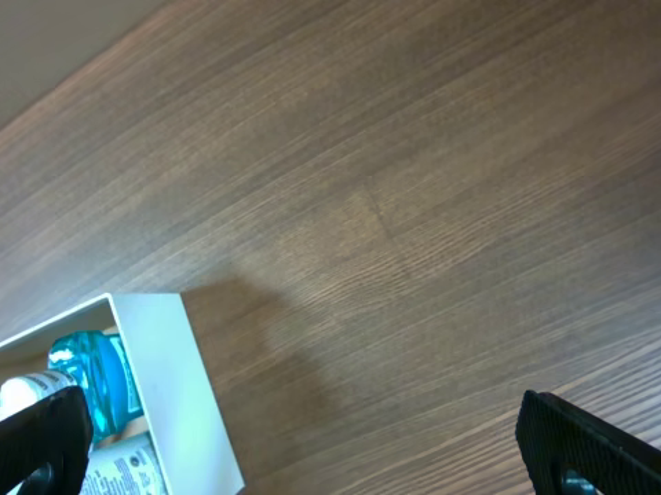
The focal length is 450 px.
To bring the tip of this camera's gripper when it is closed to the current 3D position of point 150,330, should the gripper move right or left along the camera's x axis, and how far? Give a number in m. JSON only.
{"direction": "left", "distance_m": 0.141}

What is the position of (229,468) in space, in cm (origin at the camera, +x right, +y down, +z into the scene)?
(-8.8, 19.1, 38.2)

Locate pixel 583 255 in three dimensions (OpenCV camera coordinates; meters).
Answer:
(0.199, 0.006, 0.358)

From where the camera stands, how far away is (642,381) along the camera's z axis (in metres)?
0.340

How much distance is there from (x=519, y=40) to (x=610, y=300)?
0.229 metres

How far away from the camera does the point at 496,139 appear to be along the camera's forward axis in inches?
15.04

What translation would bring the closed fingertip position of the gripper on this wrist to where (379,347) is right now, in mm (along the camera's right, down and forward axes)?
(45, 51, 288)

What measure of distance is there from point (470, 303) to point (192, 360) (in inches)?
9.67

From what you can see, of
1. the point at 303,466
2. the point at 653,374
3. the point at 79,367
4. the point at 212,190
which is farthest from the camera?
the point at 212,190

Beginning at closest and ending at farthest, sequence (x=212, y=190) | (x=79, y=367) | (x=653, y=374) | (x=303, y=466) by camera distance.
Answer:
(x=79, y=367), (x=653, y=374), (x=303, y=466), (x=212, y=190)

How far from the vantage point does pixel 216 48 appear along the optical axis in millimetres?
449

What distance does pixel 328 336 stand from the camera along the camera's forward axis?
0.393 meters

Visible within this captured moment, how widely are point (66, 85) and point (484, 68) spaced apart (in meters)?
0.438

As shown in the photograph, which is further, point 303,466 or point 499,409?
point 303,466

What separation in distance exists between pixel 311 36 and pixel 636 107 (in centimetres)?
28.6

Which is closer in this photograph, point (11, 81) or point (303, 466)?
point (303, 466)

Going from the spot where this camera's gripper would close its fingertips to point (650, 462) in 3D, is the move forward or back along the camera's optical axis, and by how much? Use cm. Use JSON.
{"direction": "back", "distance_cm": 3.0}

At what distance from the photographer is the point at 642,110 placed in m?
0.361

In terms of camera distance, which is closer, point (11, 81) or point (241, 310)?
point (241, 310)

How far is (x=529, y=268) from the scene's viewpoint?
1.198 ft

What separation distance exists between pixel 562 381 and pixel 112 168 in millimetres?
463

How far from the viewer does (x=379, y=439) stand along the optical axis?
37.5 centimetres

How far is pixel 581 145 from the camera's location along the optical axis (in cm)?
36.8

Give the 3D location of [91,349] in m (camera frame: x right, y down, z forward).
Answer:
(-0.165, 0.071, 0.302)

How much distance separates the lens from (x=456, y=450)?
1.187 ft

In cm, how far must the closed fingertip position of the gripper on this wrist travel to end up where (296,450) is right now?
32.7

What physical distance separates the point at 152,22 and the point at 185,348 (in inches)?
13.61
